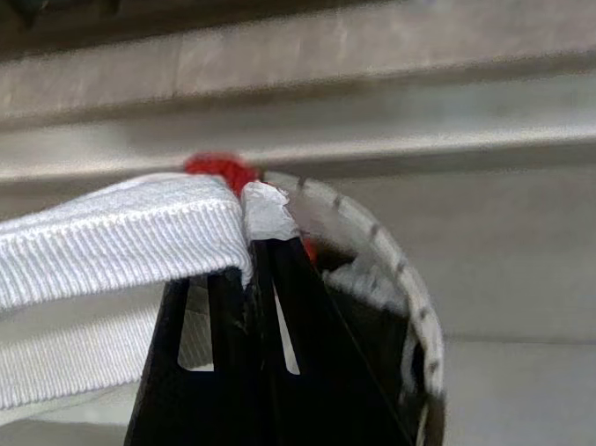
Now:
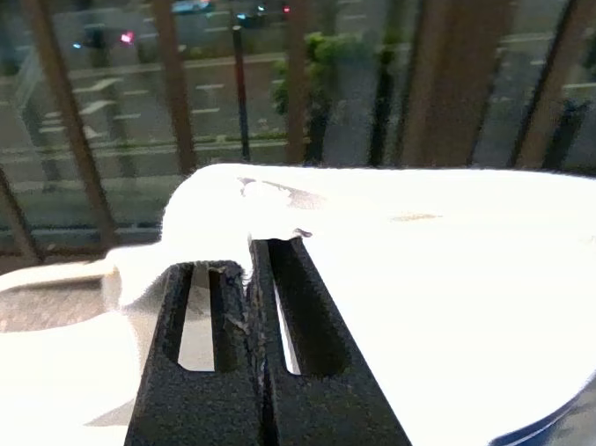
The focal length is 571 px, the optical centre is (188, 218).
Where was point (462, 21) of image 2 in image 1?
out of view
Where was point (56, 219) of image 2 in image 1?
out of view
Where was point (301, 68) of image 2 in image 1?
out of view
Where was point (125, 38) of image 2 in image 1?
out of view
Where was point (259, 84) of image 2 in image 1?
out of view
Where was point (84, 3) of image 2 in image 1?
out of view
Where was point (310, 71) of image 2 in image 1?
out of view
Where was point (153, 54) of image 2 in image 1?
out of view
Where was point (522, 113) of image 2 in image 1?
out of view
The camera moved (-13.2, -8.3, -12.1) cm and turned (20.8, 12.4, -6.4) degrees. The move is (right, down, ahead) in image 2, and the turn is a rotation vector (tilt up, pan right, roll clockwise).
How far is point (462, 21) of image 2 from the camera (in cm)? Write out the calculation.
Same point in image 1: out of view, so can't triangulate
Depth by eye ≈ 54.3 cm
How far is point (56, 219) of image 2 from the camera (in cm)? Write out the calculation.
Same point in image 1: out of view, so can't triangulate
Depth by eye ≈ 85.6 cm
